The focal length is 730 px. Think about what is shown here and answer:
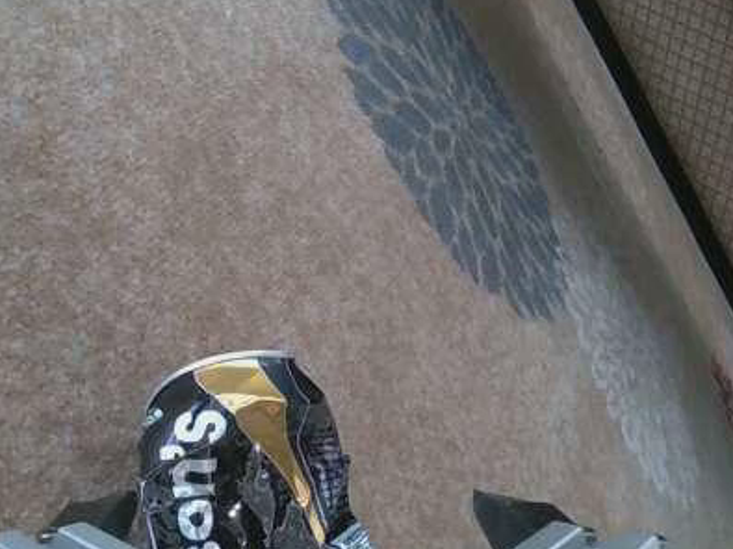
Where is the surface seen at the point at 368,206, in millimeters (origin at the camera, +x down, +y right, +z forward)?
(-40, 0, 440)

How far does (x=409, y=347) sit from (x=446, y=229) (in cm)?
14.2

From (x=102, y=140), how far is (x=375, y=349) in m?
0.174

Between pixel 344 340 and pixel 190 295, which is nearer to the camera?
pixel 190 295

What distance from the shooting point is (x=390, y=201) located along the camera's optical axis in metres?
0.468

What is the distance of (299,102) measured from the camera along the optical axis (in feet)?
1.381

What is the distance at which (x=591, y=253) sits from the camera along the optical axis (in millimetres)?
854

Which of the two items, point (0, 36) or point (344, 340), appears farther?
point (344, 340)

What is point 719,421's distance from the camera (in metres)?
1.077

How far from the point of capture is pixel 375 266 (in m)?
0.416

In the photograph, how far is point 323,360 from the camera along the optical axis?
1.096 feet

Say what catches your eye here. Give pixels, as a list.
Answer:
- crushed black-gold can (238,457)

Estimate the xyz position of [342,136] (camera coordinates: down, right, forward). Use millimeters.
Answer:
(-83, -16, 449)

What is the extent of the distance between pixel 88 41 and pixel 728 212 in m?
1.649

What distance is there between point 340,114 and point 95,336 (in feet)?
0.882

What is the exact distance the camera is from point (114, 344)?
9.28 inches

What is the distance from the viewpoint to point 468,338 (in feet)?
1.580

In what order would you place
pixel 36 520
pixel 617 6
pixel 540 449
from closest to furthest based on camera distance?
pixel 36 520 < pixel 540 449 < pixel 617 6
